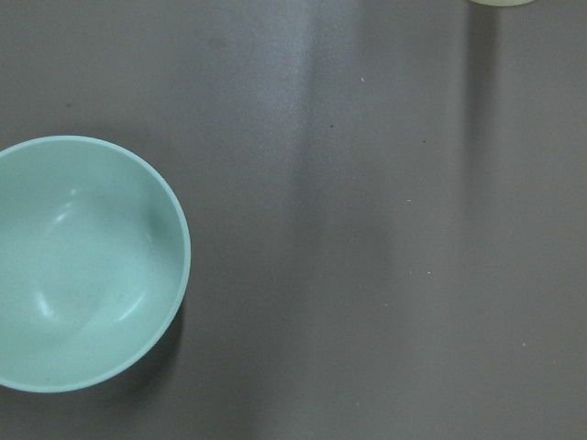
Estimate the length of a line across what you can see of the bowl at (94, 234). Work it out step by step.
Physical span ≈ 13.0 cm
Opposite edges: (95, 139), (95, 383)
Apparent span = 383 − 139 = 244 px
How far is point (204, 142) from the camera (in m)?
0.30
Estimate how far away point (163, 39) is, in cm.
30.8
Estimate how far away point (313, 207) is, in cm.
29.8
